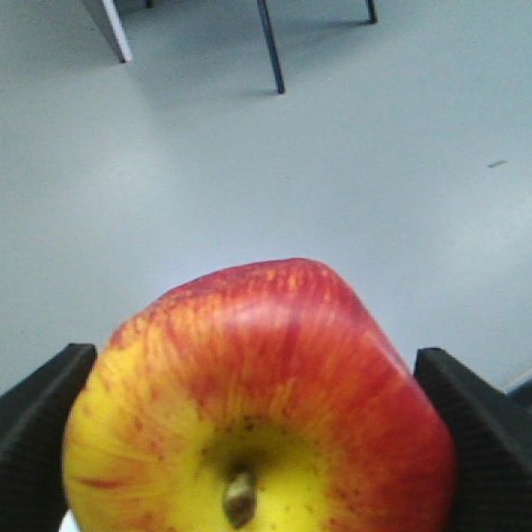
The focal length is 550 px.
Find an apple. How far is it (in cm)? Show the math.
Pixel: (252, 405)
Edges: (80, 395), (425, 395)
Size in pixels = 425 − 80 = 345 px
Physical size ≈ 6.2 cm
Distance from the camera = focal length × physical size / size in pixels = 550 × 6.2 / 345 = 9.9 cm
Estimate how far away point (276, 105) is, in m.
1.430
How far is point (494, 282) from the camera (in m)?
1.198
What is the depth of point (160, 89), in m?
1.472
